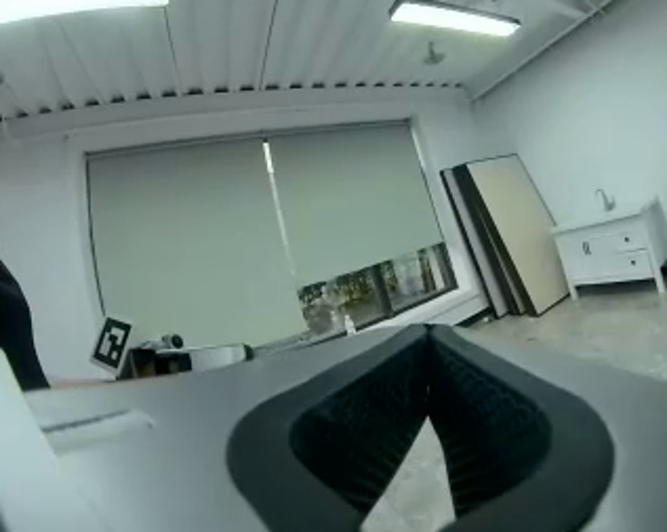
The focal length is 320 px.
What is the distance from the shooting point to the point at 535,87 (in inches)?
108.88

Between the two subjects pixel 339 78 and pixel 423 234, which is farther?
pixel 423 234

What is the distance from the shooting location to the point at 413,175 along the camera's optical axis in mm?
3670

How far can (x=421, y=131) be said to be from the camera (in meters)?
3.527

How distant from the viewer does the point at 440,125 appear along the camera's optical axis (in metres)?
3.583

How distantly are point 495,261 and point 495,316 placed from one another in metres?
0.663

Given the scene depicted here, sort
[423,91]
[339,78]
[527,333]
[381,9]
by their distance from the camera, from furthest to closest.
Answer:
1. [423,91]
2. [339,78]
3. [527,333]
4. [381,9]

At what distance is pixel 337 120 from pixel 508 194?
216.8 centimetres

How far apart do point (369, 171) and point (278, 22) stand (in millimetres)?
1922

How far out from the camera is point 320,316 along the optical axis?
11.087 ft

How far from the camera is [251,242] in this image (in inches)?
126.46

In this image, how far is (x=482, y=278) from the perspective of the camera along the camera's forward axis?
3385 millimetres

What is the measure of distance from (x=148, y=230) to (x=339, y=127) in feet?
7.346

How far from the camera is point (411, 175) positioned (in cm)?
365.8

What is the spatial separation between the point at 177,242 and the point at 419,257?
2.531 m

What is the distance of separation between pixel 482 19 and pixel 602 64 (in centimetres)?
162.3

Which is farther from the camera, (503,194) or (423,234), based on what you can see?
(423,234)

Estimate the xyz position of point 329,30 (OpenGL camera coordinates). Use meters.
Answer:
(-0.145, 1.848, -2.140)

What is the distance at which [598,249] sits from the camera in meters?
2.356

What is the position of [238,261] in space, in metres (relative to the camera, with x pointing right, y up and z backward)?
(-0.898, 0.022, -3.182)

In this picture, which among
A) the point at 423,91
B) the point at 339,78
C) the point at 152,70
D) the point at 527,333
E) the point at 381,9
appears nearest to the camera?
the point at 381,9

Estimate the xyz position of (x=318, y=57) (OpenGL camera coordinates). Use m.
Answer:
(-0.233, 1.840, -2.527)
